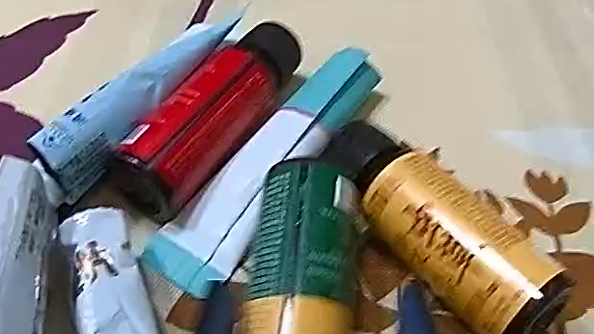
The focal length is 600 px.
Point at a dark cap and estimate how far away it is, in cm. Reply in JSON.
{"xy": [269, 41], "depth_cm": 18.0}
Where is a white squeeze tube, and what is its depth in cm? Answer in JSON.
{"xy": [200, 250], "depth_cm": 14.6}
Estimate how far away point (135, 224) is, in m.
0.154
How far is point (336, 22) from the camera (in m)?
0.218
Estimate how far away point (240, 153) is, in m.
0.162
